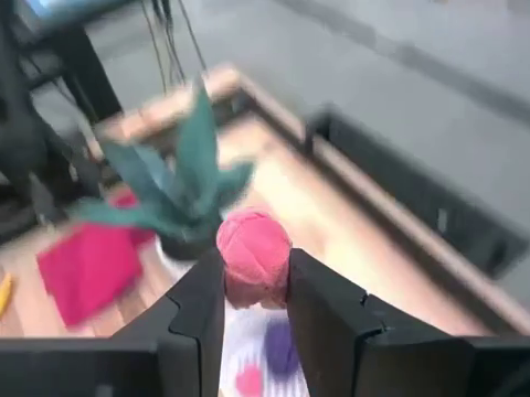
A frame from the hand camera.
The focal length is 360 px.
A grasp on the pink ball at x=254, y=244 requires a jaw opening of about 1.8 cm.
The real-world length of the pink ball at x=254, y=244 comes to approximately 2.8 cm.
